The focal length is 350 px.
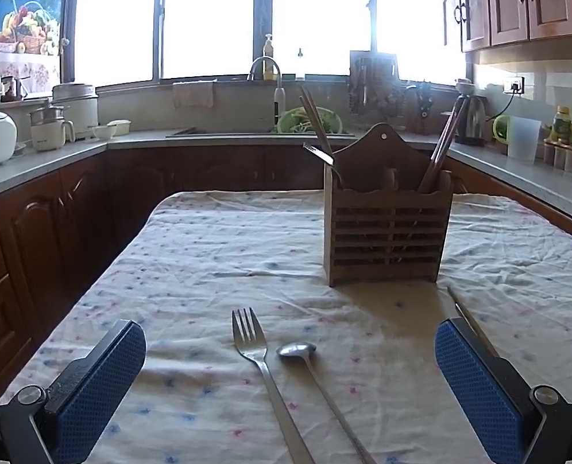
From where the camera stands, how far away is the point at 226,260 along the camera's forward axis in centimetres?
47.2

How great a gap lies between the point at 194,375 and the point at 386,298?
8.89 inches

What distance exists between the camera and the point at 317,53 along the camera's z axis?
1.895 meters

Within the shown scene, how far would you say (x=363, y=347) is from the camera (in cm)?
30.7

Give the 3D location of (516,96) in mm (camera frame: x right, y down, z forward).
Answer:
(1191, -690, 1447)

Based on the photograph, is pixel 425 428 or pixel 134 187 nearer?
pixel 425 428

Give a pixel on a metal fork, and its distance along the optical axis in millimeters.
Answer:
(271, 394), 252 millimeters

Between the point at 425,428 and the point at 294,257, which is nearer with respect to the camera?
the point at 425,428

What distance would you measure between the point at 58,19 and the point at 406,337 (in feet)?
8.460

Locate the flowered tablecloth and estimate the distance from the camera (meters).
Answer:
(201, 277), 0.425 meters

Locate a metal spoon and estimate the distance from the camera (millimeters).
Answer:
(339, 421), 228 millimeters

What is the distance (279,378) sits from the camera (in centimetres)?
27.1

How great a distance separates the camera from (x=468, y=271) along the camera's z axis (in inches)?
17.35

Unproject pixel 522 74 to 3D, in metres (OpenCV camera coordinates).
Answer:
(1.196, -0.783, 1.362)

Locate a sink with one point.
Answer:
[262, 131]

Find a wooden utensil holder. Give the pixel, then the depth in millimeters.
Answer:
(387, 222), 390 millimeters

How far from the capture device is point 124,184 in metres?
1.443

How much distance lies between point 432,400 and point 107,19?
8.331 ft

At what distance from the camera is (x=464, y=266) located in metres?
0.452

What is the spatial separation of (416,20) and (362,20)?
349 mm

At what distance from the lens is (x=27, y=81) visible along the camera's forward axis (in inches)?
59.12

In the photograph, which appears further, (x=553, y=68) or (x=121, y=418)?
(x=553, y=68)
